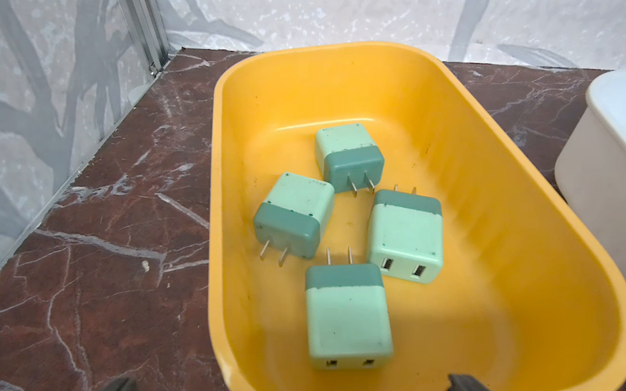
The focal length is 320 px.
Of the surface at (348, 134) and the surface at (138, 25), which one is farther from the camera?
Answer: The surface at (138, 25), I'd say.
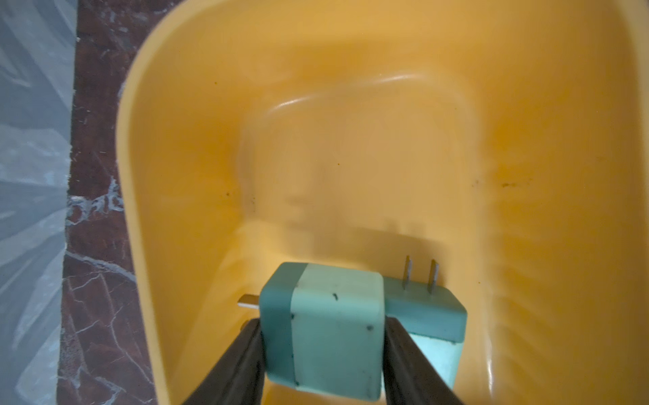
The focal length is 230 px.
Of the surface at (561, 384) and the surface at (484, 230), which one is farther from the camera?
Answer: The surface at (484, 230), I'd say.
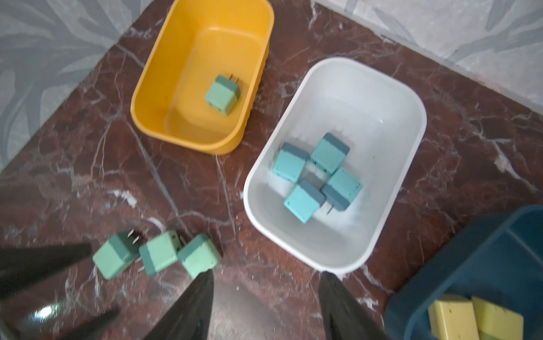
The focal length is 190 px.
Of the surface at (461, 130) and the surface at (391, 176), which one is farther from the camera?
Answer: The surface at (461, 130), I'd say.
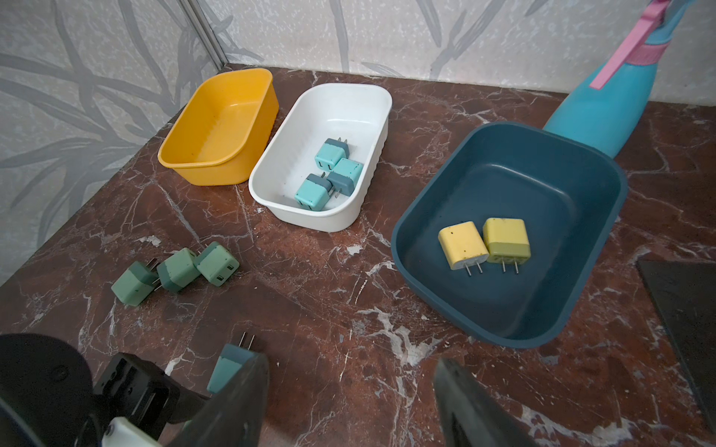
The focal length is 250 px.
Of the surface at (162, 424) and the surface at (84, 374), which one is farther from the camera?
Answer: The surface at (162, 424), I'd say.
